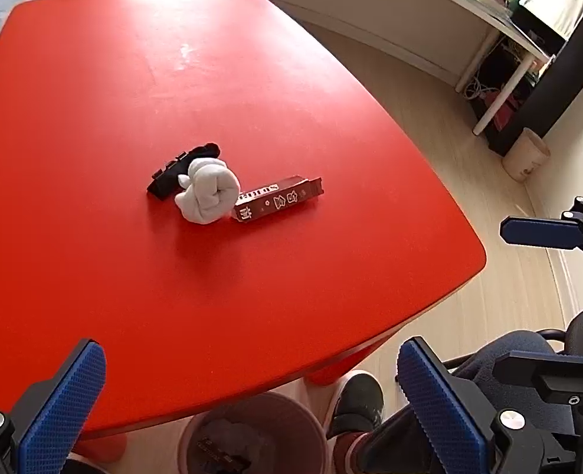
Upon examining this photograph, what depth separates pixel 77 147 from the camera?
0.943ft

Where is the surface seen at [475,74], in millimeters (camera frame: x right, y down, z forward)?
(1132, -971, 1832)

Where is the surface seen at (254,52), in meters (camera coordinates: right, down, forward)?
(-0.049, -0.268, 0.478)

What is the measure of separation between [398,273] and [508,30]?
150.5 centimetres

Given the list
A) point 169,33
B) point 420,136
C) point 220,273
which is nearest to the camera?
point 220,273

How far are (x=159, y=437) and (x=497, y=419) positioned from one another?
0.649 m

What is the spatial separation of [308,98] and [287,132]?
0.087 metres

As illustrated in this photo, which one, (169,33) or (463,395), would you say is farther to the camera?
(169,33)

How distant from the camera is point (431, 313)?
36.58 inches

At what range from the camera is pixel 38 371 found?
179 millimetres

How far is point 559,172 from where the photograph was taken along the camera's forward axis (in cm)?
138.0

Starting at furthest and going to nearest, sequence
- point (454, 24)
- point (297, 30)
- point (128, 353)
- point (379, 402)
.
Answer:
1. point (454, 24)
2. point (379, 402)
3. point (297, 30)
4. point (128, 353)

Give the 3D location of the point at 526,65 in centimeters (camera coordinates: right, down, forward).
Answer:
(112.3, -79.6, 130.5)

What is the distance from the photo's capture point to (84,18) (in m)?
0.428

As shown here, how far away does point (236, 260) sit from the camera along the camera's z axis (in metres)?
0.277

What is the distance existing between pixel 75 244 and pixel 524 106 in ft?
6.157

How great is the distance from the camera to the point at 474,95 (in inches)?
73.15

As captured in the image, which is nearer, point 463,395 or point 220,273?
point 463,395

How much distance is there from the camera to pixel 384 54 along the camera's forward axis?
190.1 centimetres

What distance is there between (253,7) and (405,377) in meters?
0.691

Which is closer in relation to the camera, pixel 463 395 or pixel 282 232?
pixel 463 395

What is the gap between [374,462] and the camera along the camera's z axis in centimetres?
44.8

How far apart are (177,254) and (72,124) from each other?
0.186m
